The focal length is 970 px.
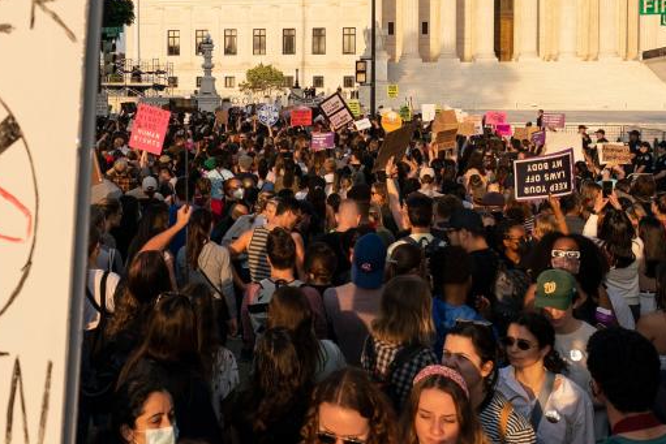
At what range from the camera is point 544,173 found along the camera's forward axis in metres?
8.65

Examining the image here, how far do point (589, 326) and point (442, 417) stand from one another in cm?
183

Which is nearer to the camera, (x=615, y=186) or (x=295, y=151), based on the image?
(x=615, y=186)

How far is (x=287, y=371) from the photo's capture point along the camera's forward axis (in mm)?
3658

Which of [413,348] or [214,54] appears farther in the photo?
[214,54]

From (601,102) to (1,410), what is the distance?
186ft

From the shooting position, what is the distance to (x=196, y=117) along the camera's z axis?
105 feet

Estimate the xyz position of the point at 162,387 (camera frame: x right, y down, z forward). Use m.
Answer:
(-0.54, 0.52, 3.03)

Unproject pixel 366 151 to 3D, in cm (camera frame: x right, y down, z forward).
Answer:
(66, -138, 1878)

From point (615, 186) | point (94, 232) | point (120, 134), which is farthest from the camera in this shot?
point (120, 134)

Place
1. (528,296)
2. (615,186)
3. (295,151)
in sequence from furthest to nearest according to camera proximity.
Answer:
(295,151)
(615,186)
(528,296)

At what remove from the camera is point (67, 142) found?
1476 mm

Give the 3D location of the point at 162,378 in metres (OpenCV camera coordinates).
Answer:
(-0.59, 0.54, 3.35)

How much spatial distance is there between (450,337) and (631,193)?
6082mm

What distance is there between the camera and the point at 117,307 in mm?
4658

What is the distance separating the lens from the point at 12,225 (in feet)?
5.09

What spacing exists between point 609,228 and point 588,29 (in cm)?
6517

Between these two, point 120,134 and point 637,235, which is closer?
point 637,235

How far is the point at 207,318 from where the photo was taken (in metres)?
3.73

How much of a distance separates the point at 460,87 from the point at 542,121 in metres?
39.7

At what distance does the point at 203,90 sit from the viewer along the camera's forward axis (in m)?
52.9

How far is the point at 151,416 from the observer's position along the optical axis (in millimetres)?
2927

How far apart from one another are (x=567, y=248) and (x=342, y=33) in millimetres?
75594
